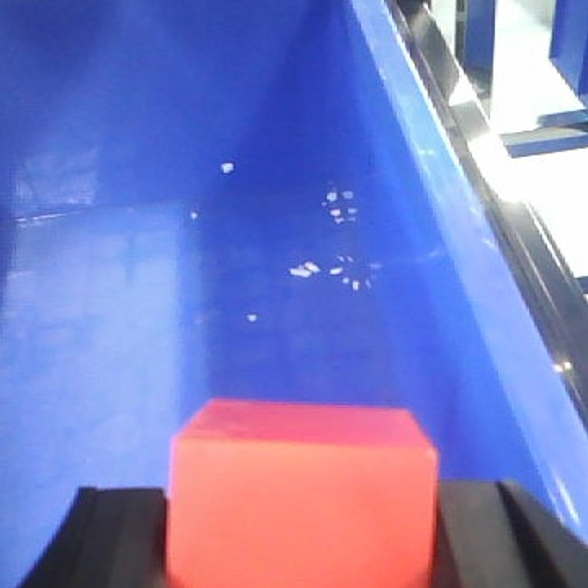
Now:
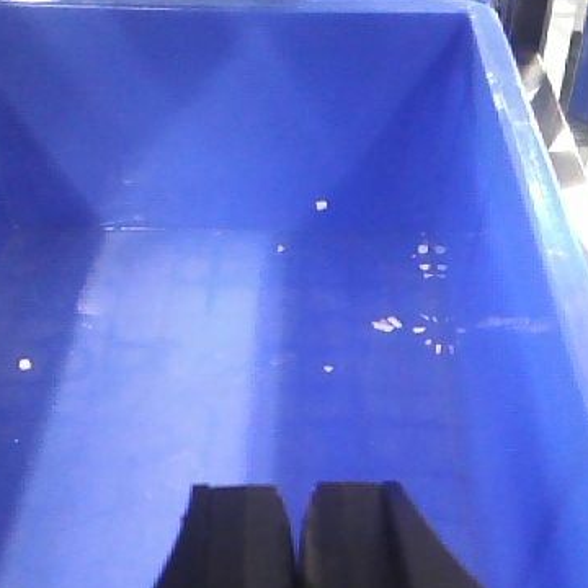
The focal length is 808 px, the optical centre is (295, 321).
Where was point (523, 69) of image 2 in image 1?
[411, 16]
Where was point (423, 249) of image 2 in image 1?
[333, 196]
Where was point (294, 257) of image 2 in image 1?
[208, 220]
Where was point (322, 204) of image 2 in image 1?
[228, 167]
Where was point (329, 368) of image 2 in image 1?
[252, 317]
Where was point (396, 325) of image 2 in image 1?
[313, 270]
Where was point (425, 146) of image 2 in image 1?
[317, 94]
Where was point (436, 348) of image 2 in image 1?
[354, 285]
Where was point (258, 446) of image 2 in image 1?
[191, 400]
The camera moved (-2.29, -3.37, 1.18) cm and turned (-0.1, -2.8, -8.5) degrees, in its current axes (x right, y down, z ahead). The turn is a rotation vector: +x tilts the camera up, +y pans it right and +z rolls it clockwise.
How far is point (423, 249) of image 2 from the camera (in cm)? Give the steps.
Same point in image 1: (333, 196)
Lens distortion: small
With the camera's turn undone = (333, 196) rotated by (0.1, 2.8, 8.5) degrees = (391, 204)
Disparity in y = 204 − 249 = -45 px
Pixels from centre = 204 − 321 = -117 px
Depth = (focal length × move down − pixels from centre × move ahead) / disparity = (808 × (-3.37) − (-117) × 1.18) / (-45) = (-2722.96 − (-138.06)) / (-45) = -2584.9 / (-45) = 57.4 cm
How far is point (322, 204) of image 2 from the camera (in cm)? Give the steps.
Same point in image 1: (228, 167)
Lens distortion: small
With the camera's turn undone = (228, 167) rotated by (0.1, 2.8, 8.5) degrees = (291, 161)
Disparity in y = 161 − 204 = -43 px
Pixels from centre = 161 − 321 = -160 px
Depth = (focal length × move down − pixels from centre × move ahead) / disparity = (808 × (-3.37) − (-160) × 1.18) / (-43) = (-2722.96 − (-188.8)) / (-43) = -2534.16 / (-43) = 58.9 cm
